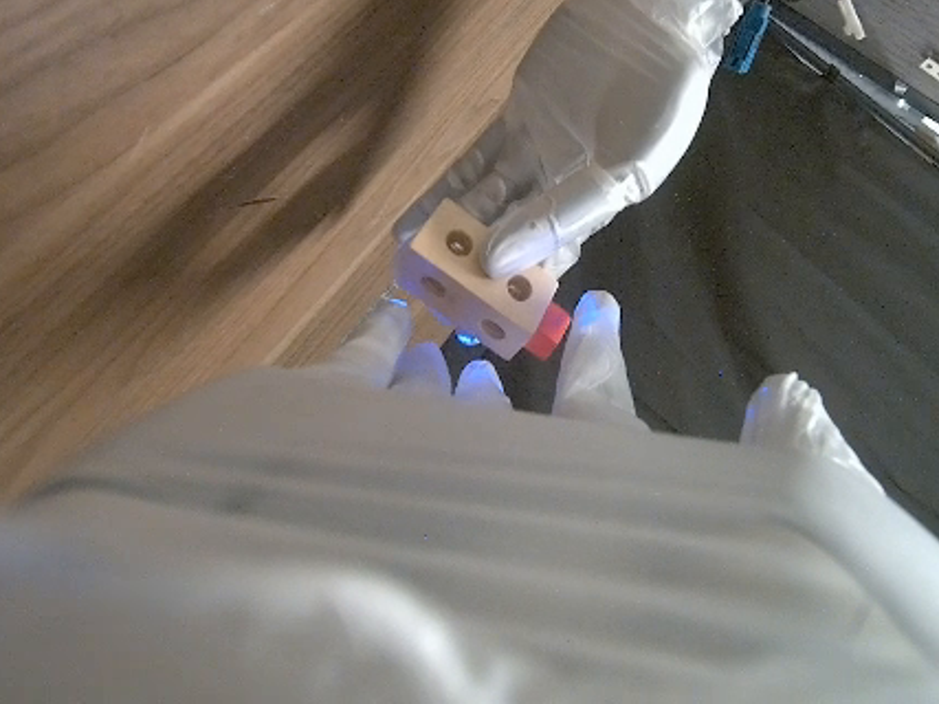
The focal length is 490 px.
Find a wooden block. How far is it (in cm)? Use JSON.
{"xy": [493, 309], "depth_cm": 20.3}
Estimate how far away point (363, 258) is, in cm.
37.3
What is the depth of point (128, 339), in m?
0.23
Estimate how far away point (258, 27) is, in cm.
19.6
